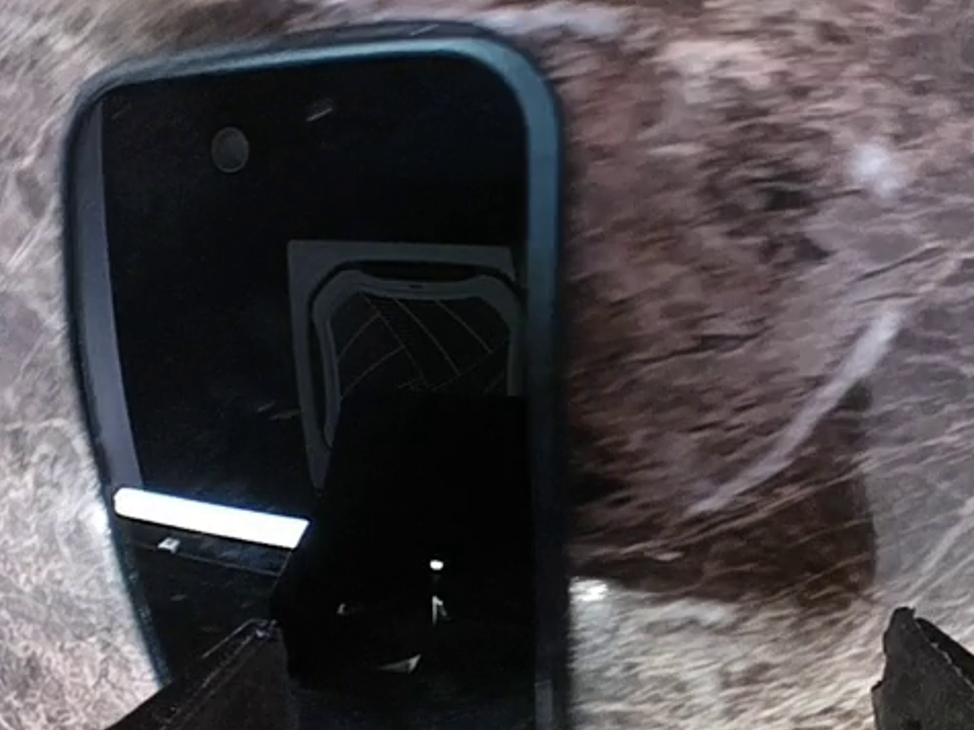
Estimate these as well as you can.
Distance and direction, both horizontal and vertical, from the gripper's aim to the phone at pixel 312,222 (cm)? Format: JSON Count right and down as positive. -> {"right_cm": -3.8, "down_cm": -5.9}
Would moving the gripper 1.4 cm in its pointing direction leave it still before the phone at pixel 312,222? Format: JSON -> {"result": true}
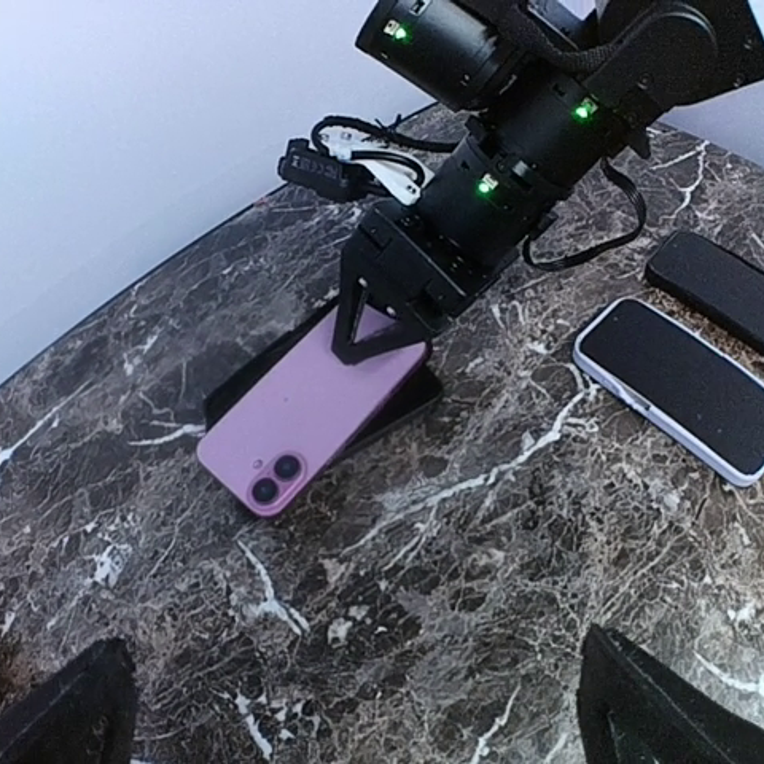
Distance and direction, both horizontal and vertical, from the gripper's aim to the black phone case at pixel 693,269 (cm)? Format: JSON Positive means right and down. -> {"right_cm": 26.3, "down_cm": -2.3}
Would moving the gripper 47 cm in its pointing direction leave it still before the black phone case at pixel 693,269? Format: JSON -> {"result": false}
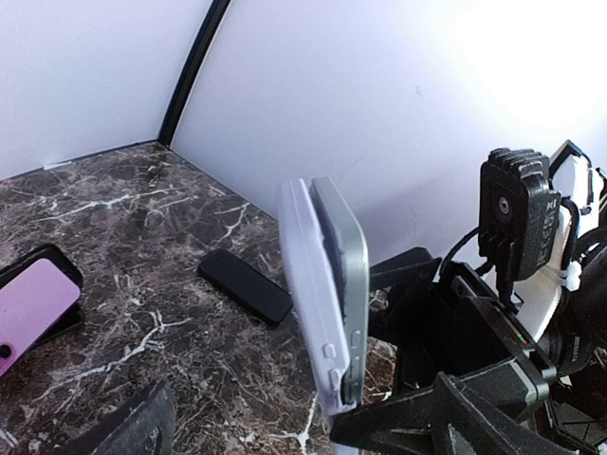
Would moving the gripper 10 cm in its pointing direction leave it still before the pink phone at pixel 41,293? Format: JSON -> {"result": true}
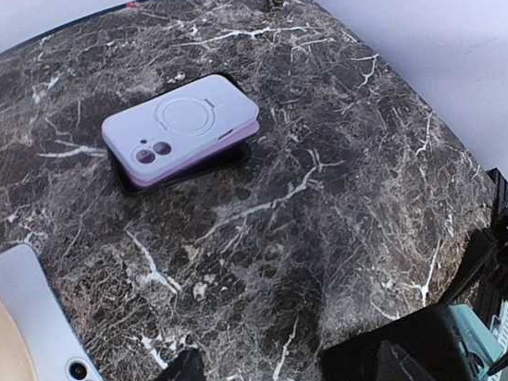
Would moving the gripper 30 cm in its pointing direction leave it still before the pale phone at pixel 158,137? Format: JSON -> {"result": false}
